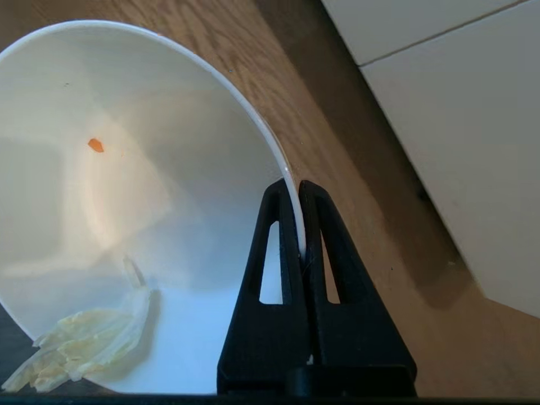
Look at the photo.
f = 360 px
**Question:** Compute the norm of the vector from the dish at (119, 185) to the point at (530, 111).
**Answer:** They're about 471 mm apart.

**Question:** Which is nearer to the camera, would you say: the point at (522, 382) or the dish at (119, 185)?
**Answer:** The dish at (119, 185), it seems.

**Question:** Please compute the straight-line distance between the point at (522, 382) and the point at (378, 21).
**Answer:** Approximately 1204 mm.

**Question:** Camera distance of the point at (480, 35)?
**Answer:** Somewhere near 419 mm.

